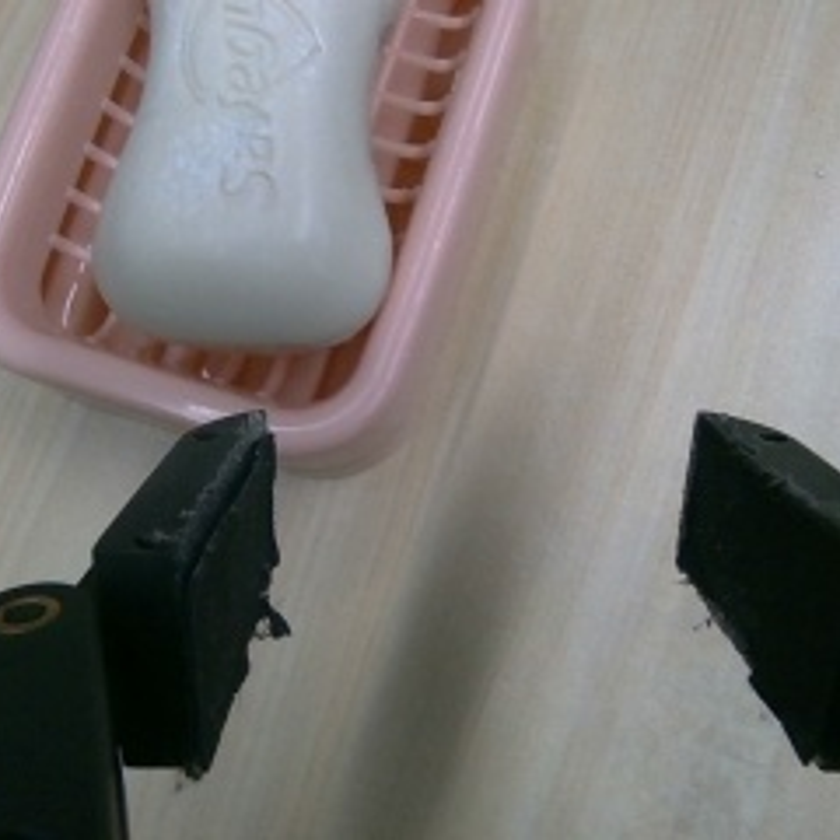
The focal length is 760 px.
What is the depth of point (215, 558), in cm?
7.5
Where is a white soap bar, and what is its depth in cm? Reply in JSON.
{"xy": [246, 239], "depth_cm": 11.7}
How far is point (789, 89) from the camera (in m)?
0.166
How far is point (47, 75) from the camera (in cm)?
14.2
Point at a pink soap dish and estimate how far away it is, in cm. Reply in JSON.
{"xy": [355, 383], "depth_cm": 12.9}
